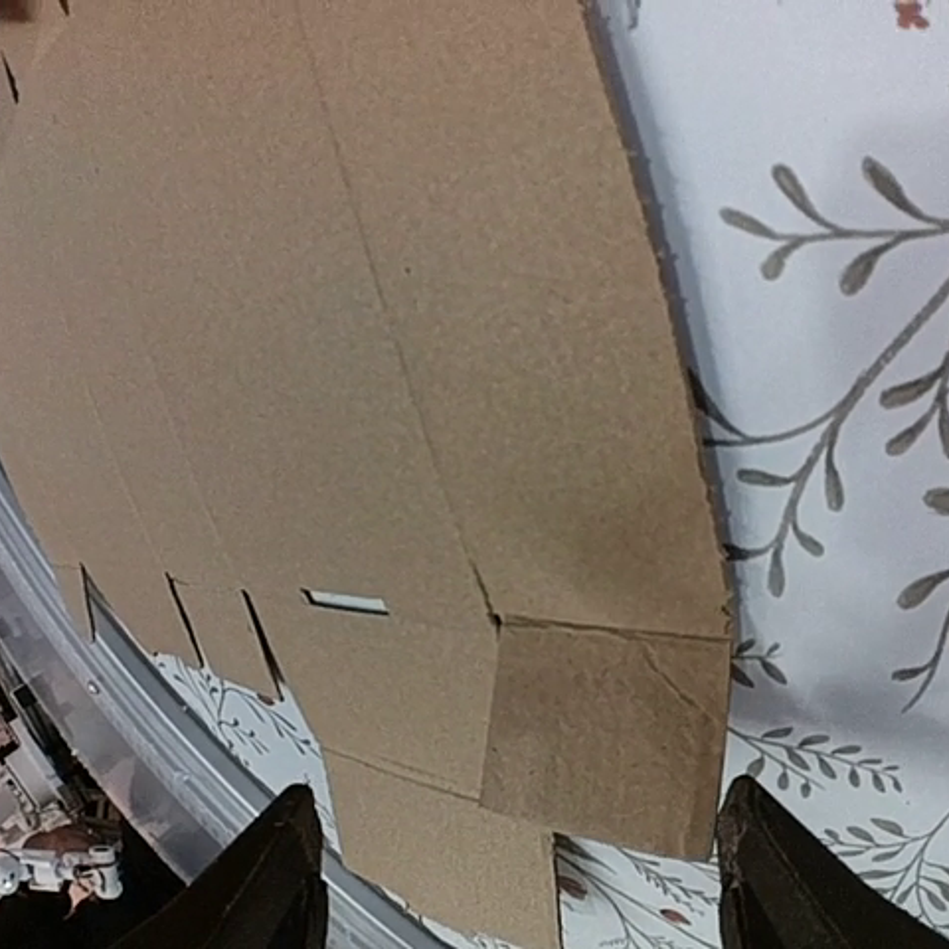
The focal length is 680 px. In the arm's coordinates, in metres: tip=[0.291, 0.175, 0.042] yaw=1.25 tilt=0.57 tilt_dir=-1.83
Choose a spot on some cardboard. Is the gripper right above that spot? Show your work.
Cardboard: pixel (317, 327)
Where the gripper would land: (594, 718)
Gap right in the picture ≈ -0.064 m
Gap up in the picture ≈ 0.060 m
Picture right, in the arm's axes = (cos(yaw), sin(yaw)) = (cos(1.25), sin(1.25)) = (0.315, 0.949)
Picture up, in the arm's axes = (-sin(yaw), cos(yaw)) = (-0.949, 0.315)
Move = gap right × picture right + gap up × picture up = -0.064 × (0.315, 0.949) + 0.060 × (-0.949, 0.315) = (-0.077, -0.042) m
Target = tip + move = (0.291, 0.175) + (-0.077, -0.042) = (0.214, 0.133) m
Distance to move = √((-0.077)² + (-0.042)²) = 0.088 m
Lined up (within 0.02 m)? 0.088 ≥ 0.02, so no
